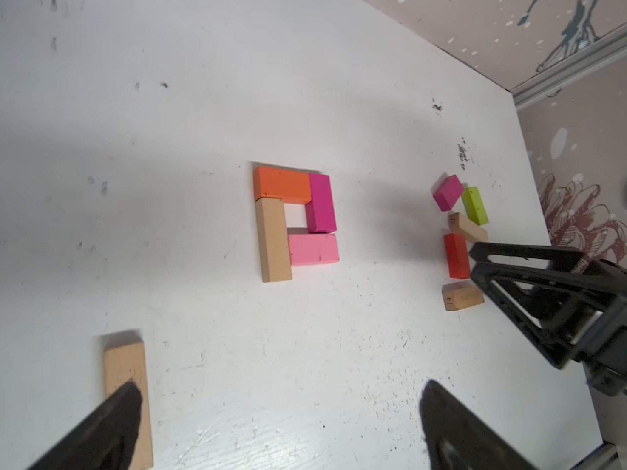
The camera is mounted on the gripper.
Which way is the pink block at pixel 321,219 from the gripper, left or right?
A. left
B. right
Answer: B.
Distance, please: fingertips to the wood block at pixel 273,233.
A. 0.085 metres
B. 0.040 metres
C. 0.391 metres
D. 0.182 metres
Answer: D.
What advance is still needed to bring the fingertips level with the pink block at pixel 321,219?
A. 0.375 metres
B. 0.213 metres
Answer: B.
